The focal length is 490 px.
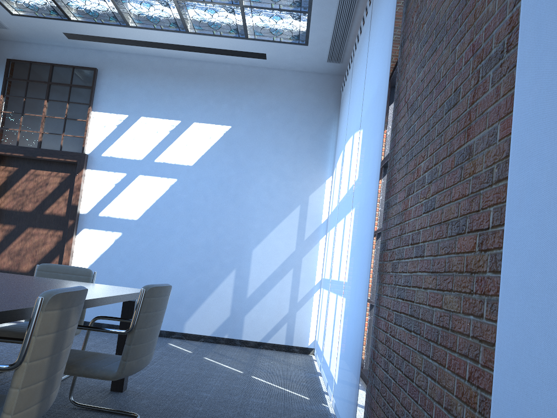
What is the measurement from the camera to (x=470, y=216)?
1614mm

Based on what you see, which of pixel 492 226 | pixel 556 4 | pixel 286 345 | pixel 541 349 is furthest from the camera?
pixel 286 345

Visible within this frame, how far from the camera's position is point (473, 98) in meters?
1.73

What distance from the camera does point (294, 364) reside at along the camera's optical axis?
18.9 feet

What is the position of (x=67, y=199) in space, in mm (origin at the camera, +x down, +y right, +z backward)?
(-137, -3035, -7027)

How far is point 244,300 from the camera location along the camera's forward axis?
6751 mm

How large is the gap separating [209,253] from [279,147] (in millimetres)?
1815

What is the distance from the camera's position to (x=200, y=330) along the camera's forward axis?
6.71 m

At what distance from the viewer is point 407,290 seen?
2.32 meters

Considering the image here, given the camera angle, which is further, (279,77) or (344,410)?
(279,77)

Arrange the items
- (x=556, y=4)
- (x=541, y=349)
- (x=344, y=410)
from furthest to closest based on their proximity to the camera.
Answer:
(x=344, y=410), (x=556, y=4), (x=541, y=349)

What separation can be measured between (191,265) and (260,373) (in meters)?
2.24

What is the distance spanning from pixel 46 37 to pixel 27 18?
0.51 metres

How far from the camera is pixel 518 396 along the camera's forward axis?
100cm

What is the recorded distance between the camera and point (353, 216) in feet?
13.3

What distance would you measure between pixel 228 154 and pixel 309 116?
1281 millimetres

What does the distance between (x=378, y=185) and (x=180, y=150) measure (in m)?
4.54

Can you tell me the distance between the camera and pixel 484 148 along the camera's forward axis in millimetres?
1567

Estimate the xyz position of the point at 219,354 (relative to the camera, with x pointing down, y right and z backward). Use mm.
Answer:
(1781, -721, -5898)

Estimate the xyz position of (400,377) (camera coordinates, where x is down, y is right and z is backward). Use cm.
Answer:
(79, 57, -224)

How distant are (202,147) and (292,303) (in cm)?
257

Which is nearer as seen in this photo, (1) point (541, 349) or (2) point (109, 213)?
(1) point (541, 349)

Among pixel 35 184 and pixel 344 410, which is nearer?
pixel 344 410
